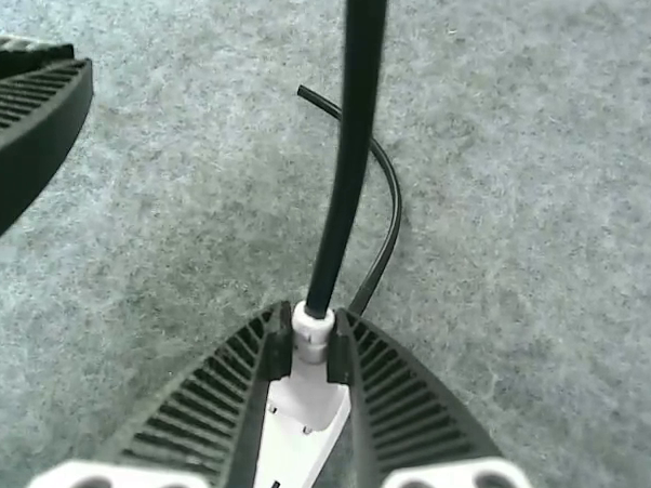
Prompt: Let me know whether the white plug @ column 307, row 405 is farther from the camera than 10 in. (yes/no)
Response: no

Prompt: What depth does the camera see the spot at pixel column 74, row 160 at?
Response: approx. 23.9 cm

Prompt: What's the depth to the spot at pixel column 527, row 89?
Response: approx. 23.1 cm

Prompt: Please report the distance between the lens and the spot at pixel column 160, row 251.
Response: approx. 21.1 cm

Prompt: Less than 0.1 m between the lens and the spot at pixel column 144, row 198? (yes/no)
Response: no

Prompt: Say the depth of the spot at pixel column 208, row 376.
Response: approx. 10.0 cm

